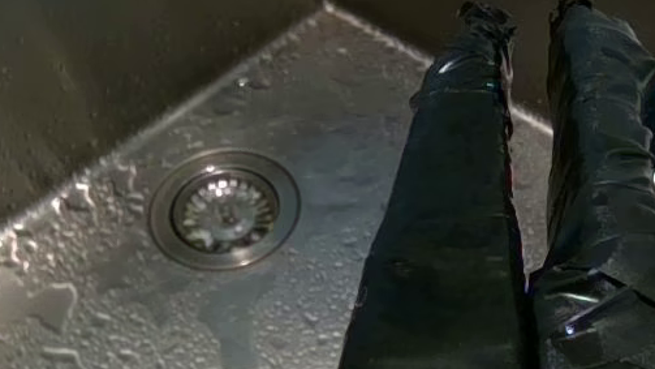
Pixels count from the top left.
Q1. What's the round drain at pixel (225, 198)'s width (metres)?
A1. Measured across, the round drain at pixel (225, 198) comes to 0.111 metres.

